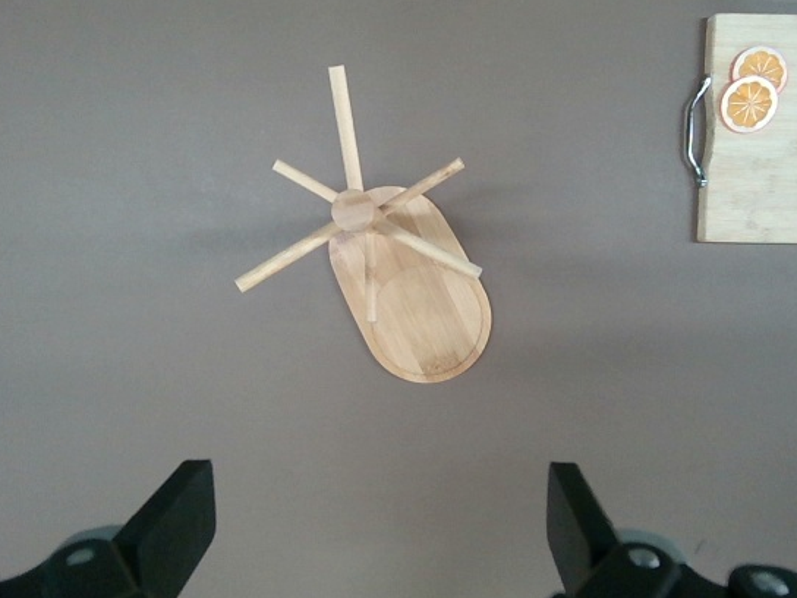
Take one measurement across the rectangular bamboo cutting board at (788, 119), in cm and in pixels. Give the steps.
True size ~ 23.8 cm
Edge pixels: (788, 15), (788, 242)
Size in the image = 242 - 15 = 227 px
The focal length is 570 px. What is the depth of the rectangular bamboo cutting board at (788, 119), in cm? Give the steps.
Depth = focal length * true size / size in the image = 570 * 23.8 / 227 = 59.8 cm
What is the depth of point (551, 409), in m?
0.633
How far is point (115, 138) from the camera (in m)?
0.599
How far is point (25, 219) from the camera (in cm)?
60.3
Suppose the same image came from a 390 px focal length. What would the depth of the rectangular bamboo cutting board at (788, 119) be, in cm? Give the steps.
Depth = focal length * true size / size in the image = 390 * 23.8 / 227 = 40.9 cm
